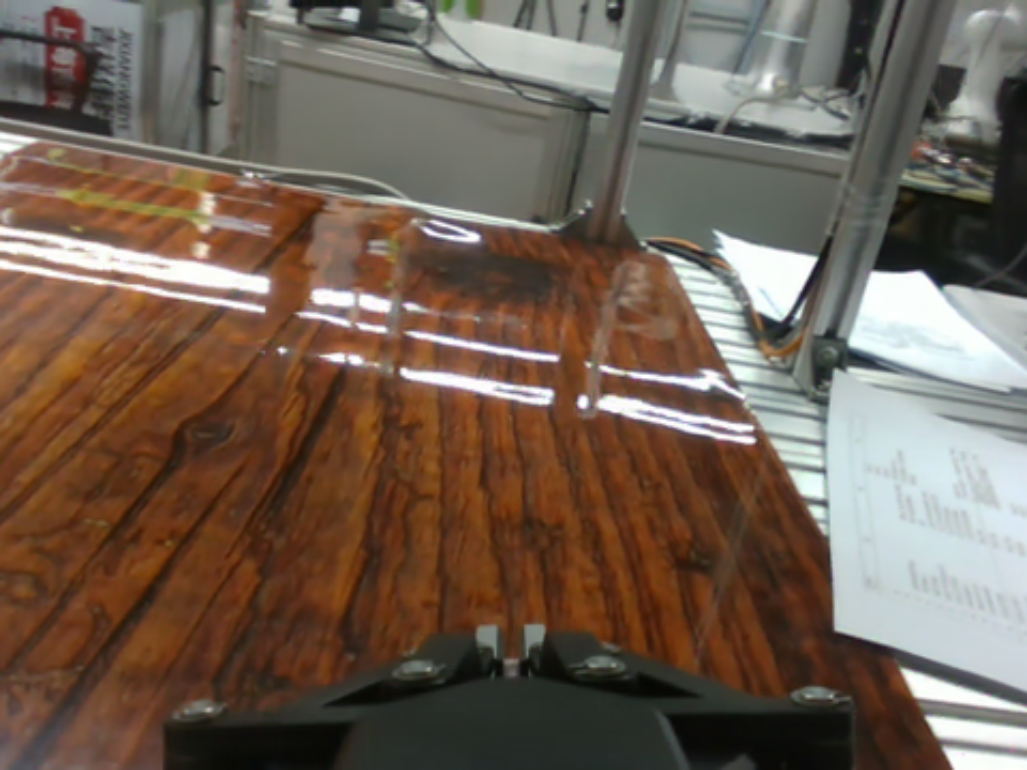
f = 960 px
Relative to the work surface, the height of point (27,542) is 0 cm.
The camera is 25 cm above the work surface.
